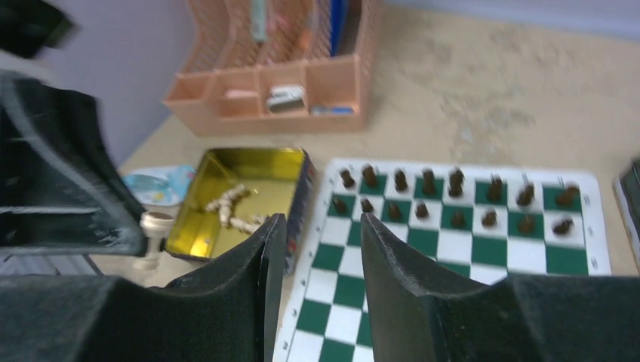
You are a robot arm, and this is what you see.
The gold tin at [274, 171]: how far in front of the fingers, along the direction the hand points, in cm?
25.4 cm
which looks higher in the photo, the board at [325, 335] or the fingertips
the fingertips
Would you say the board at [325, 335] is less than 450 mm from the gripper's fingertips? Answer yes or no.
yes
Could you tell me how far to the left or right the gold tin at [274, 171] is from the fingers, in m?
left 0.079 m
